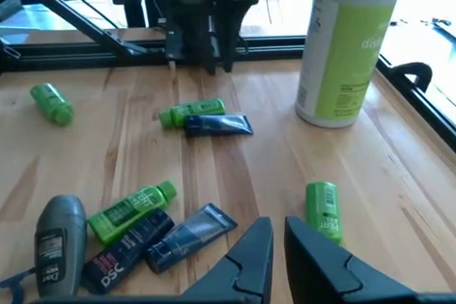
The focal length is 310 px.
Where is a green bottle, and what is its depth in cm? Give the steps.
Location: (112, 221)
Edge pixels: (96, 233), (171, 183)
Size in pixels = sqrt((171 - 96)**2 + (233 - 183)**2) = 90 px
True size ~ 9.7 cm
Distance = focal length * true size / size in pixels = 310 * 9.7 / 90 = 33.4 cm
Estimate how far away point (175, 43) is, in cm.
61.4
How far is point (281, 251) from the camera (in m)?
0.341
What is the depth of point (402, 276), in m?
0.326
